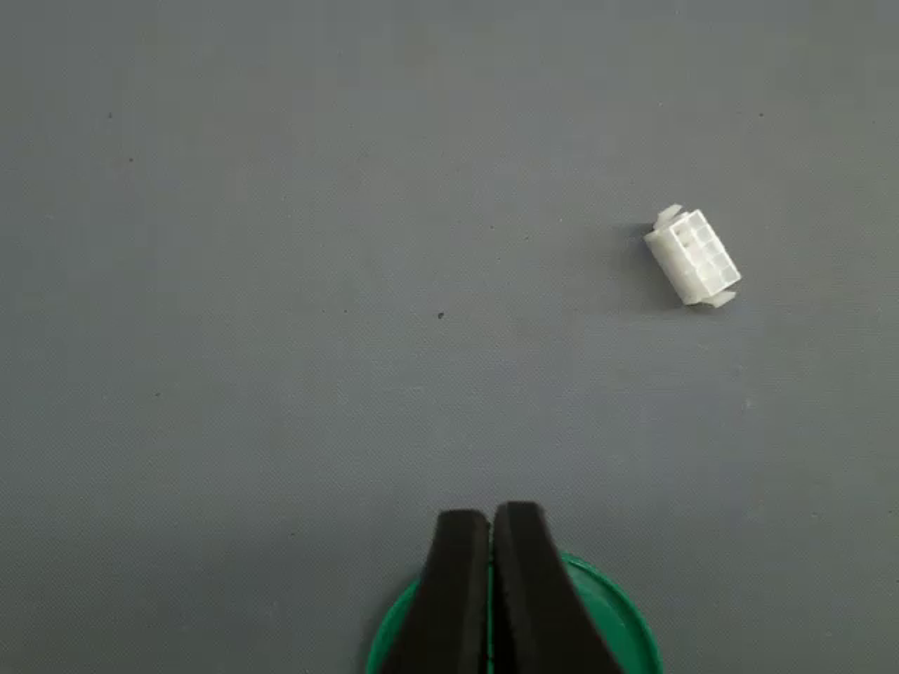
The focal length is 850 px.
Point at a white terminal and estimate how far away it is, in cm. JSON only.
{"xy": [684, 245], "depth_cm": 24.0}
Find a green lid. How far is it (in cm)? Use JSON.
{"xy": [615, 618], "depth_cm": 25.4}
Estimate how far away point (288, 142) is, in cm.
25.9
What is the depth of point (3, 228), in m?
0.26
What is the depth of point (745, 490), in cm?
25.6
